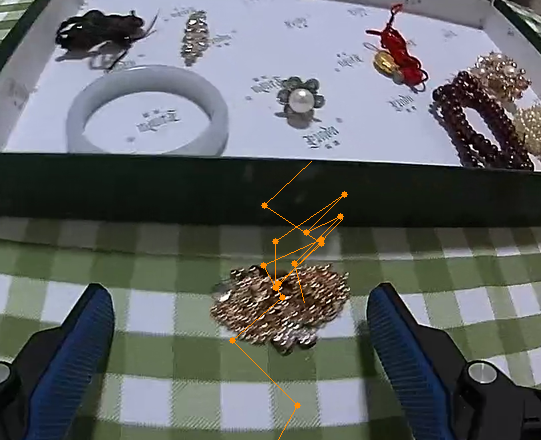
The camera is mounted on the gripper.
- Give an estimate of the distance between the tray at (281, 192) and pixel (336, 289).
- Around 3.6cm, point to point.
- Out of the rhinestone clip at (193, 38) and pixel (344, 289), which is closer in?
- Pixel (344, 289) is closer.
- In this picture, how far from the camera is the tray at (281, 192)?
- Somewhere near 12.7cm.
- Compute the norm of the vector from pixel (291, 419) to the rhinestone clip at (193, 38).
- Roughly 18.9cm in a straight line.
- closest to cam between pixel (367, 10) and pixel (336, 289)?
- It's pixel (336, 289).
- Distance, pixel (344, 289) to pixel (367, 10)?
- 22.5cm
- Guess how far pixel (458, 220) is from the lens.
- Roughly 15.2cm.
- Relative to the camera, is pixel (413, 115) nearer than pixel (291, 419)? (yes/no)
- no
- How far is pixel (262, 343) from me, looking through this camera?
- I'd say 12.0cm.
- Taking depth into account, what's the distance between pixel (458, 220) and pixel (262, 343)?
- roughly 9.2cm
